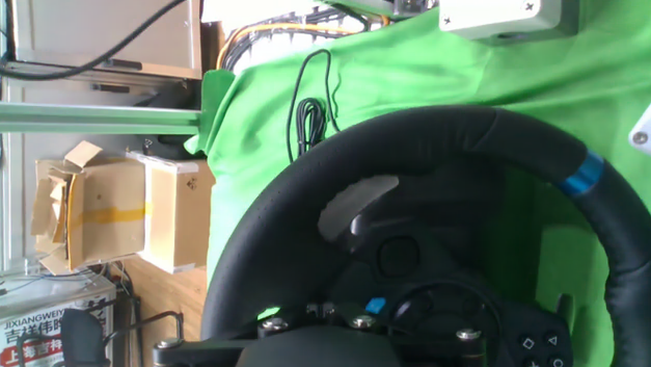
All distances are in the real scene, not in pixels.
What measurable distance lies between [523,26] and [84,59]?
5.419 ft

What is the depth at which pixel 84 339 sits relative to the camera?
2284mm

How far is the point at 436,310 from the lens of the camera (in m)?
0.275

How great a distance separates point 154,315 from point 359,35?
2570 millimetres

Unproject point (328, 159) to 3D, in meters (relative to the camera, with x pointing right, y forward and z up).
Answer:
(0.002, 0.242, 0.012)

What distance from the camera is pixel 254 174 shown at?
627 mm

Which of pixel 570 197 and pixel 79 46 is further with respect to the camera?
pixel 79 46

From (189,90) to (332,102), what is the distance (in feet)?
4.955

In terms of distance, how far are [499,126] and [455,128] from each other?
0.078 feet

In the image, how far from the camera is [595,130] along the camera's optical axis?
358 mm

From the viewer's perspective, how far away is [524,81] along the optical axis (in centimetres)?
38.1

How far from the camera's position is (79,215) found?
1.597m

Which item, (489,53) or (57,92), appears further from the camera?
(57,92)

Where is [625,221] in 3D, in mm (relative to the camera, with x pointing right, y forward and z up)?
(163, 256, -21)

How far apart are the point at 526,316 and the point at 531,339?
0.048 feet

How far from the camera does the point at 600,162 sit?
255mm

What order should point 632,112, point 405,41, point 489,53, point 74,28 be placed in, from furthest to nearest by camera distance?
point 74,28 > point 405,41 > point 489,53 > point 632,112

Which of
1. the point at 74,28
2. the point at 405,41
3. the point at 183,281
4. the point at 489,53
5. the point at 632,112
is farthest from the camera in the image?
the point at 183,281

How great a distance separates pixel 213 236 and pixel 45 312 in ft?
7.341

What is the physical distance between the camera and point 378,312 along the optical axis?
272 mm

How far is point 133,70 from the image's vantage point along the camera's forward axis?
5.632 feet

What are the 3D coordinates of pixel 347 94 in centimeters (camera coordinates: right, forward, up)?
(2.4, 51.7, 9.9)

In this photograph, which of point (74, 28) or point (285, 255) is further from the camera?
point (74, 28)
